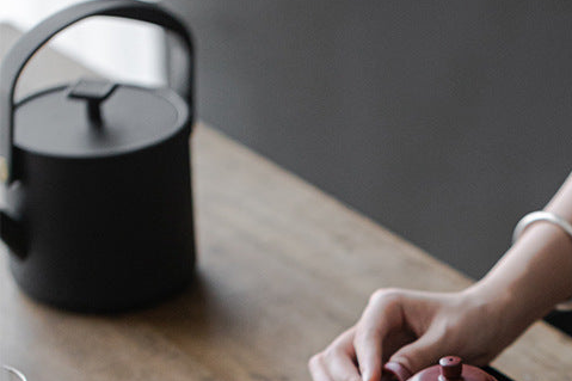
The direct distance between the kettle lid seen at (97, 118) and the spot at pixel (391, 340) works out to 0.36 m.
The segment joining the spot at pixel (351, 283) and the spot at pixel (153, 200) has a length of 0.19 m.
The range from the camera to the kettle lid seen at (97, 118) is 1.91 m.
